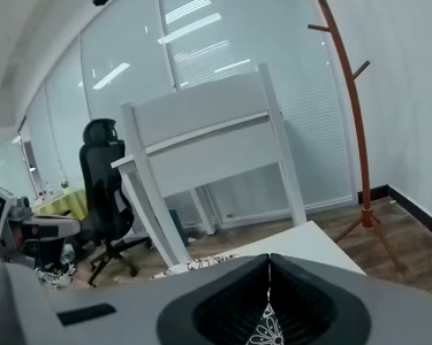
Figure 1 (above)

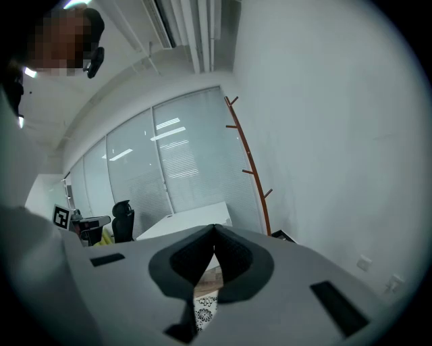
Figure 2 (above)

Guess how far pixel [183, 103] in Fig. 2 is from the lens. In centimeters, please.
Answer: 119.8
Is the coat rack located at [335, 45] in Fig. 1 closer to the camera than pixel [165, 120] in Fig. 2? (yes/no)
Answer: yes
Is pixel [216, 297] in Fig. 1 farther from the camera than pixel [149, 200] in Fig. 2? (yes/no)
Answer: no
